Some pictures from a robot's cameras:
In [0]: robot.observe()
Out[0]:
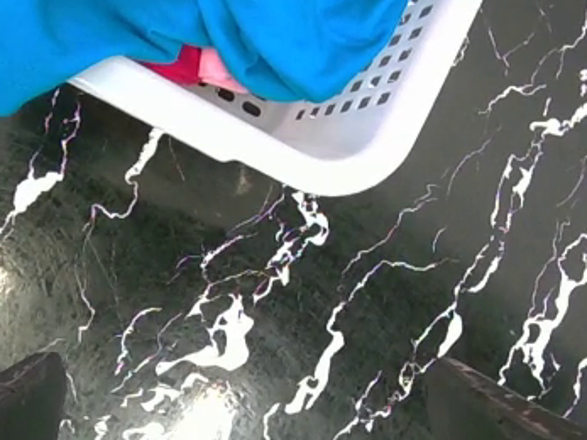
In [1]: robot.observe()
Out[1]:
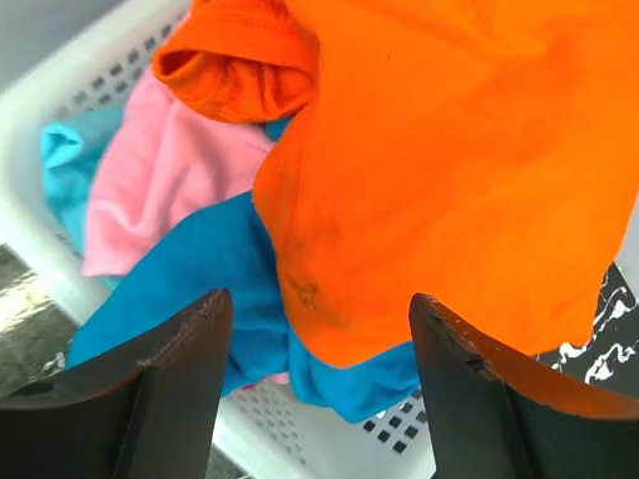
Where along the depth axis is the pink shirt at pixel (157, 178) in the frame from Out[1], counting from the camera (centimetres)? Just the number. 20.6
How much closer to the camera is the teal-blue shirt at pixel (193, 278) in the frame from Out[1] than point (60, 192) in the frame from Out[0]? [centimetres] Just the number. 12.4
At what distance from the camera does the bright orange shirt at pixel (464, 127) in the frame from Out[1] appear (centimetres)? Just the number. 20.3
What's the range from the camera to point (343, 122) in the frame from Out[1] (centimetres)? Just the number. 18.9
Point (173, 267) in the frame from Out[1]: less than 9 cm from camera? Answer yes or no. no
